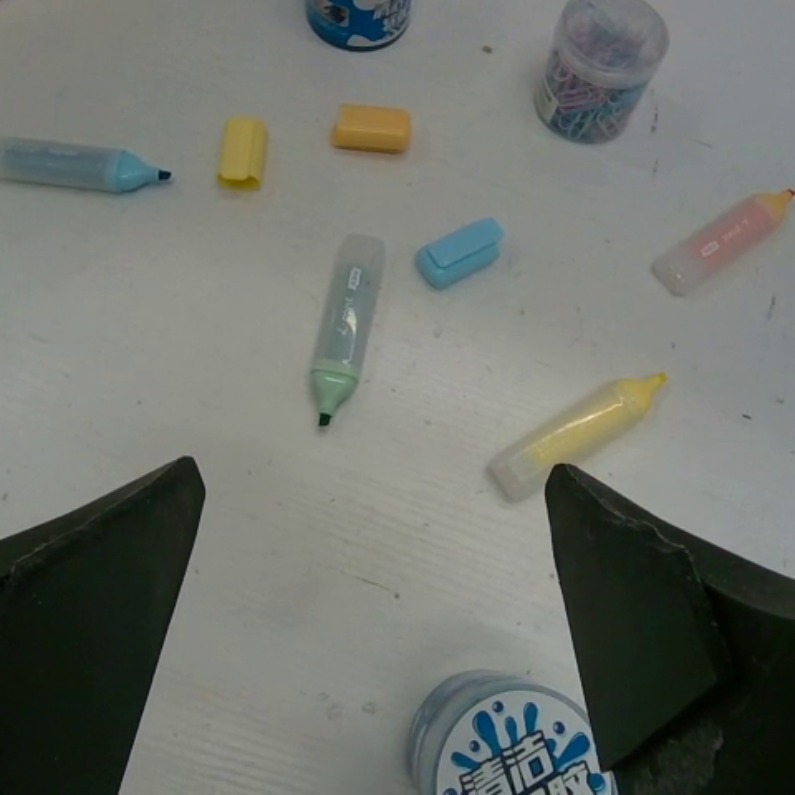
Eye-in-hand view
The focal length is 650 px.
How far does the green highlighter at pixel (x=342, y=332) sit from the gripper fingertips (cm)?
17.9cm.
